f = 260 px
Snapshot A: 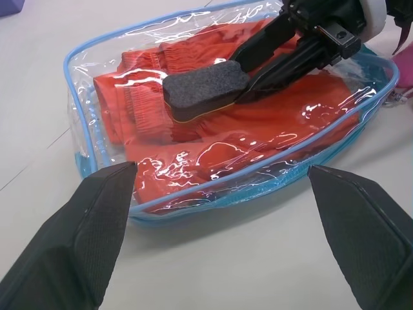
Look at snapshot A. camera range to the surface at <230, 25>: 24.0 cm
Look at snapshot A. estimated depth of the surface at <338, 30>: 16.5 cm
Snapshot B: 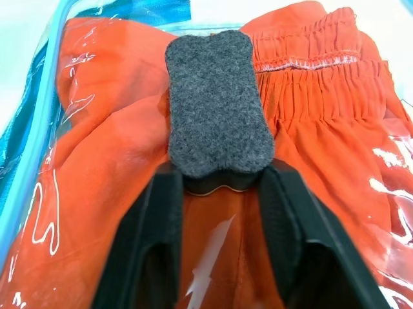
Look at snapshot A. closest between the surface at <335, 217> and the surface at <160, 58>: the surface at <335, 217>
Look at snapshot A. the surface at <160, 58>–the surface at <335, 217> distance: 20.0 cm
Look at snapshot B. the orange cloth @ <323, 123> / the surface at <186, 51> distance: 6.2 cm
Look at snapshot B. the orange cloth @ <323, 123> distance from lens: 10.2 cm
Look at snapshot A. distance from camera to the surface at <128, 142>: 19.5 cm
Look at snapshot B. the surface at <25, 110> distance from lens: 11.9 cm
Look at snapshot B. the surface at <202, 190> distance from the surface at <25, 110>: 9.4 cm
